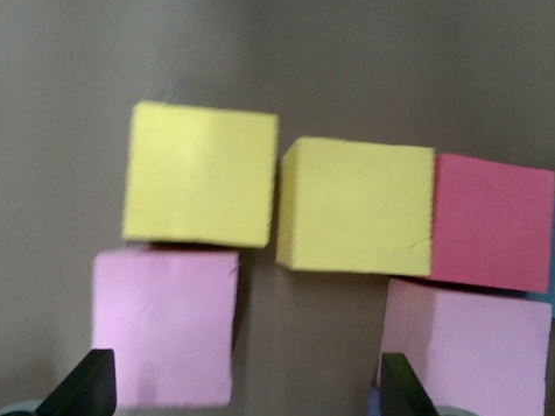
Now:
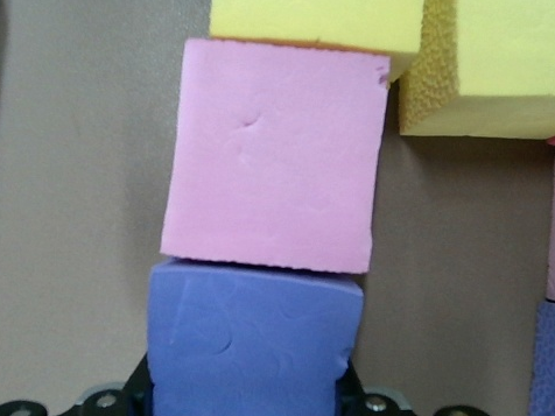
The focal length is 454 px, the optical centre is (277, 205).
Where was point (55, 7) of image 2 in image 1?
[18, 148]
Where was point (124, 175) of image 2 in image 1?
[64, 282]
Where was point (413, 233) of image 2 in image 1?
[282, 334]
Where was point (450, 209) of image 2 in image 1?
[311, 316]
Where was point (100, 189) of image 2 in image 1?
[45, 292]
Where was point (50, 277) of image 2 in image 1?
[0, 360]
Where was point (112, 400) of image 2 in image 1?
on the gripper
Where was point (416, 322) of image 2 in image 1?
[280, 400]
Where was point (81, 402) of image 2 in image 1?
on the gripper
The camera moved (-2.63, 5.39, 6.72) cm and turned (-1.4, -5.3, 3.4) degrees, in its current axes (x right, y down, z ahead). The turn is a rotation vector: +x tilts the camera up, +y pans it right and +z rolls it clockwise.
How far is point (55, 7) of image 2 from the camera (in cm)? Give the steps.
Match in image 1: (18, 148)
Lens distortion: small
Without the rotation = (18, 148) rotated by (1.4, 5.3, -3.4) degrees = (67, 153)
Shift in y = 153 - 7 = 146 px
Pixels from centre = 153 - 205 = -52 px
Depth = (focal length * move down - pixels from centre * move ahead) / shift = (454 * 5.39 - (-52) * 6.72) / 146 = (2447.06 - (-349.44)) / 146 = 2796.5 / 146 = 19.2 cm
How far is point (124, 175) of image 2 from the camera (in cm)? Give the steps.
Match in image 1: (64, 282)
Lens distortion: small
Without the rotation = (64, 282) rotated by (1.4, 5.3, -3.4) degrees = (118, 279)
Shift in y = 279 - 175 = 104 px
Pixels from centre = 279 - 205 = 74 px
Depth = (focal length * move down - pixels from centre * move ahead) / shift = (454 * 5.39 - 74 * 6.72) / 104 = (2447.06 - 497.28) / 104 = 1949.78 / 104 = 18.7 cm
